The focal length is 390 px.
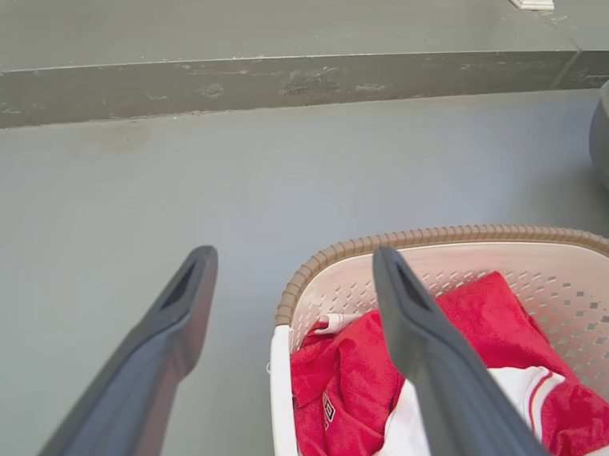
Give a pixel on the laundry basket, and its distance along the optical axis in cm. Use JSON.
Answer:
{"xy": [474, 233], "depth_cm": 30.5}

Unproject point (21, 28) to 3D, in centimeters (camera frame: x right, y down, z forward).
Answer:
(-35.7, -25.3, 46.8)

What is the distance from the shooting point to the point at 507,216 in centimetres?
49.8

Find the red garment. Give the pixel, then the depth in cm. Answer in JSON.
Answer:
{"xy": [358, 371], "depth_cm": 30.3}

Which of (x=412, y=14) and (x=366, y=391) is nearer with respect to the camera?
(x=366, y=391)

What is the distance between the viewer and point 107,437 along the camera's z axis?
58 mm

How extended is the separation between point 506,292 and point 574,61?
0.525 meters

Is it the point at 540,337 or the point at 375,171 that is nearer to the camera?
the point at 540,337

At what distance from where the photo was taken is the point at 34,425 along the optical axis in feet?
0.981

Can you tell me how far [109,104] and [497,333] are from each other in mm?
496

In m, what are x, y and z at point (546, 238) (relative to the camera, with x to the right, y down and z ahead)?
(0.186, 0.008, 0.312)

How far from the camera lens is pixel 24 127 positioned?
47.2 cm

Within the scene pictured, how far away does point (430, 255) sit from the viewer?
11.97 inches

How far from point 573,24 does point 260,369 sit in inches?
29.92

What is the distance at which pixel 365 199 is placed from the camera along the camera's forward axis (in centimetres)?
48.4

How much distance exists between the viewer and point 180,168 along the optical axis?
1.545 ft

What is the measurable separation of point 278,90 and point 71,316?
37.6 centimetres

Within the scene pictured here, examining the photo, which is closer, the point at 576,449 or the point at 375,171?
the point at 576,449

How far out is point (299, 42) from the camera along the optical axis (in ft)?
1.726
